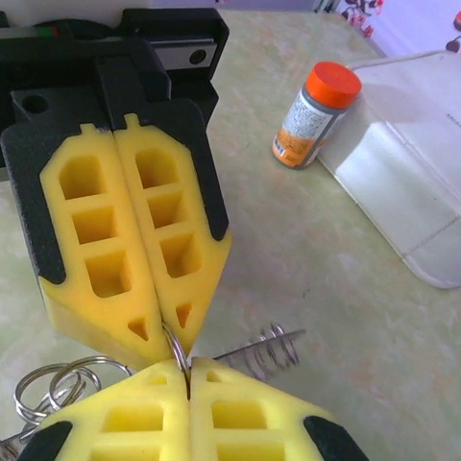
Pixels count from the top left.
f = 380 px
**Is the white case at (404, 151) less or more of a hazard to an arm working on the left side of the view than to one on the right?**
less

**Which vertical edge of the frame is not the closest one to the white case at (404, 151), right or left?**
left

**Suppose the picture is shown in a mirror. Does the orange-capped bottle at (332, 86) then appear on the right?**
no

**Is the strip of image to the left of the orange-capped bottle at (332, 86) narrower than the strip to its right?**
no

